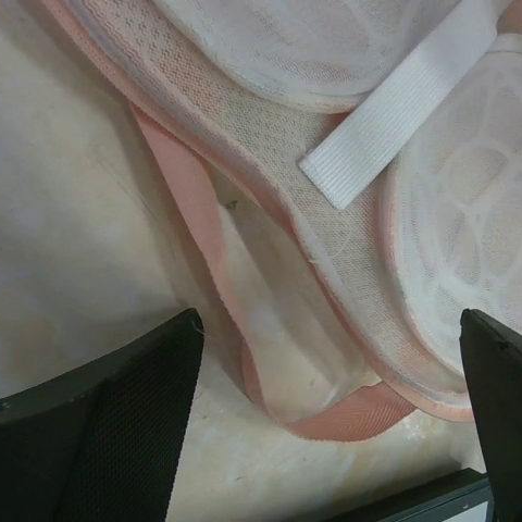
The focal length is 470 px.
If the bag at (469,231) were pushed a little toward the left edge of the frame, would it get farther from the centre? No
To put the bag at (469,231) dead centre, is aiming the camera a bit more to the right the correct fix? Yes
